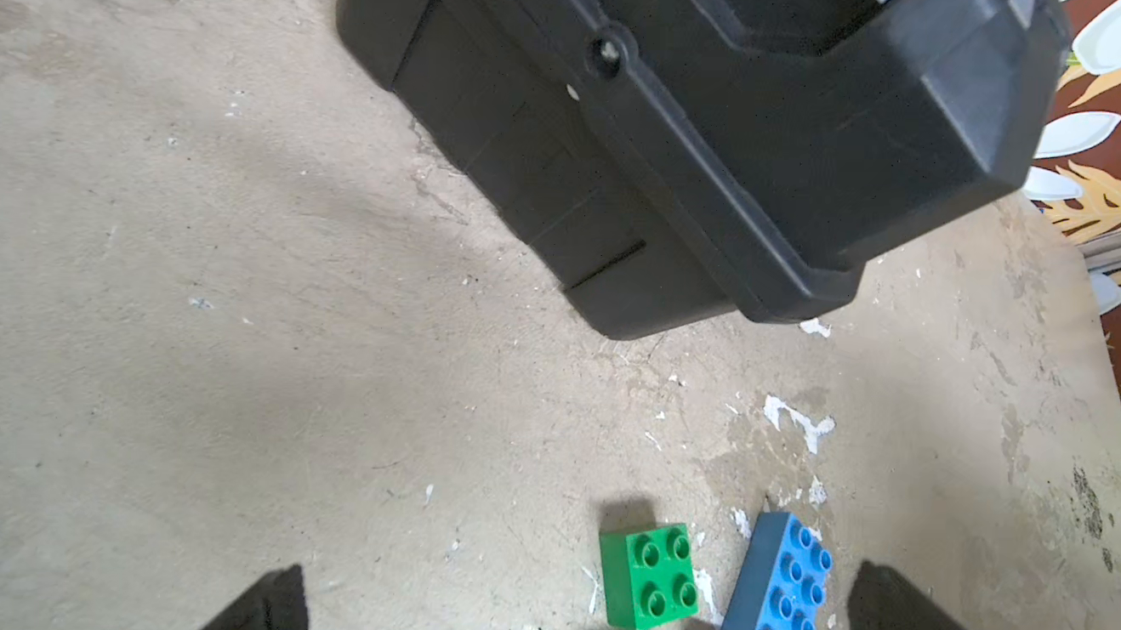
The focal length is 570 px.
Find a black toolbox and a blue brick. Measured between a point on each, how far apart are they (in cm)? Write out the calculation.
Black toolbox: at (714, 120), depth ≈ 15.9 cm
Blue brick: at (771, 626), depth ≈ 24.7 cm
Offset across the image ≈ 18.7 cm
Depth offset = 24.7 - 15.9 = 8.8 cm
Distance = √(offset across the image² + depth offset²) = √(18.7² + 8.8²) = 20.7 cm
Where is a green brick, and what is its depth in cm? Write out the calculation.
Position in the image: (651, 594)
Edge pixels: (604, 584), (693, 573)
Span in pixels = √((693 - 604)² + (584 - 573)²) = 90 px
Real span ≈ 3.6 cm
Distance from the camera = focal length · real span / span in pixels = 570 · 3.6 / 90 = 22.8 cm
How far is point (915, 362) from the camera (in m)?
0.419
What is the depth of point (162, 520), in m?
0.161
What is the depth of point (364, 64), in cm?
23.5
